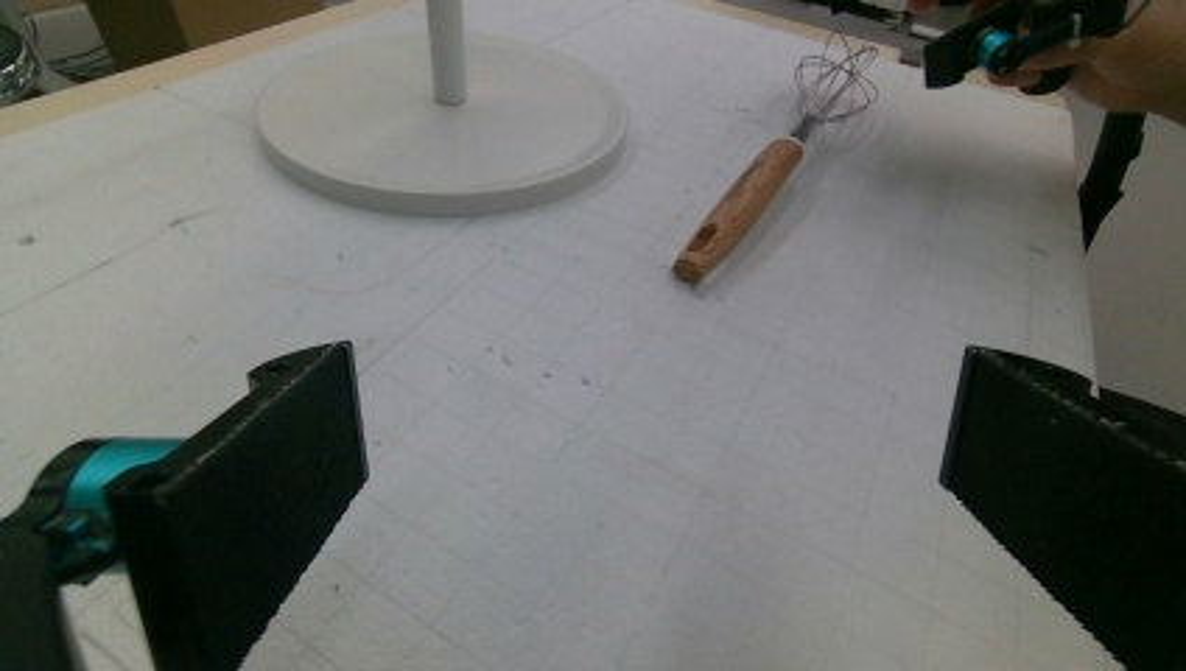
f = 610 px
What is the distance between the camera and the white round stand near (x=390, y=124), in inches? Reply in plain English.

Approximately 13.1 inches.

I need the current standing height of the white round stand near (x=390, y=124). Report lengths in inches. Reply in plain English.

Its top is 1.2 inches up.

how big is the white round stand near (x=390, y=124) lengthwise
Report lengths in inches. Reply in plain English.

7.9 inches or so.

